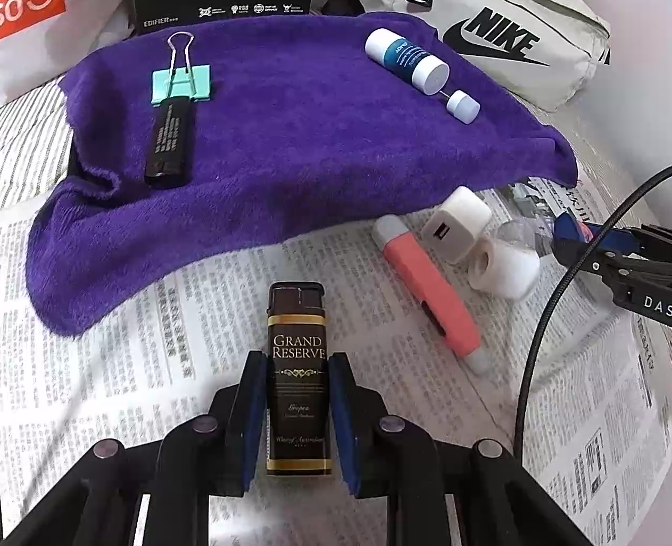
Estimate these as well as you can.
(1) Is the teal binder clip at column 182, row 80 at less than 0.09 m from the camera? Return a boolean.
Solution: False
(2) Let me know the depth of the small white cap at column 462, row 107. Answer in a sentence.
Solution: The distance from the camera to the small white cap at column 462, row 107 is 0.228 m.
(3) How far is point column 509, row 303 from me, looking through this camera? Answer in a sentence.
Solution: Point column 509, row 303 appears at a camera distance of 0.165 m.
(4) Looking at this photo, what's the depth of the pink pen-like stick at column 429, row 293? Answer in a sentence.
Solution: The pink pen-like stick at column 429, row 293 sits 0.144 m from the camera.
